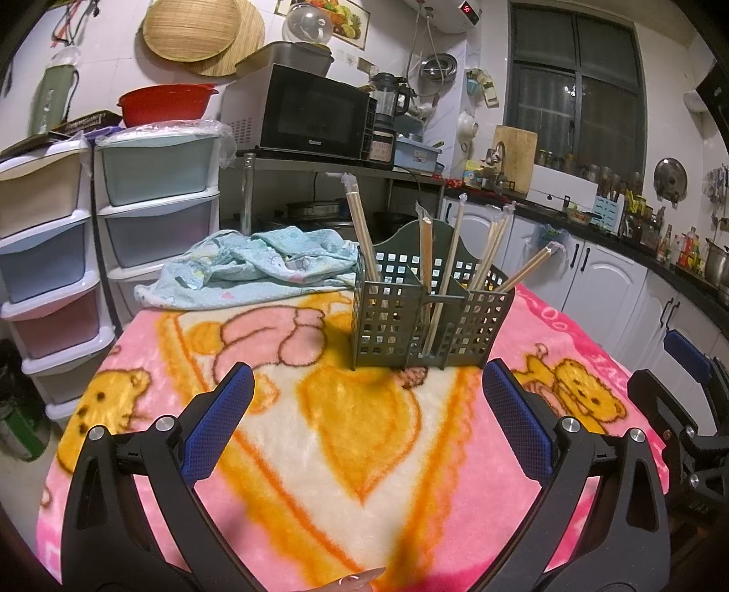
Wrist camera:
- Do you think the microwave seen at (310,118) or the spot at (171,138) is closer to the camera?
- The spot at (171,138).
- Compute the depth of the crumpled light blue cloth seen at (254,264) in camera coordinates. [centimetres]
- Approximately 44.6cm.
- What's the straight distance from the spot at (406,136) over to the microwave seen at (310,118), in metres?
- Approximately 0.725m.
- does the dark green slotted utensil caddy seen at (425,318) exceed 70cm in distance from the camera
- No.
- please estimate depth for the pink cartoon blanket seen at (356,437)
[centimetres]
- Approximately 22.0cm.
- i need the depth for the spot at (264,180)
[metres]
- Approximately 1.054m.
